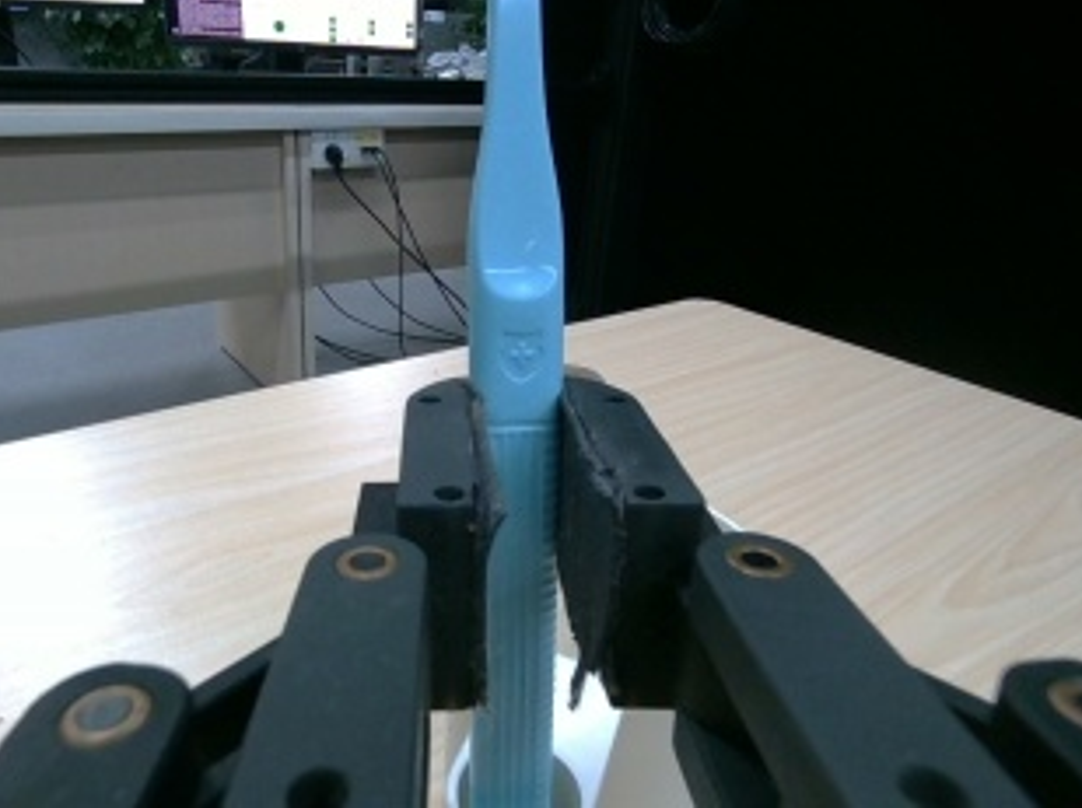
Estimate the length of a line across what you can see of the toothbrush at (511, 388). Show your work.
Actual size ~ 1.0 cm
Endpoints: (477, 388), (558, 388)
Size in pixels = 558 - 477 = 81 px
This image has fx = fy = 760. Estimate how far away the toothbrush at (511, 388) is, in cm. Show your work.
Depth = focal length * actual size / size in pixels = 760 * 1.0 / 81 = 9.4 cm
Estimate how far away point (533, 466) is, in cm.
9.8
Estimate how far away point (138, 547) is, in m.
0.328
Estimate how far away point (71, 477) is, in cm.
37.5
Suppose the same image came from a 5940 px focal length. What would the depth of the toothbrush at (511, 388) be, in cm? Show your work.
Depth = focal length * actual size / size in pixels = 5940 * 1.0 / 81 = 73.3 cm
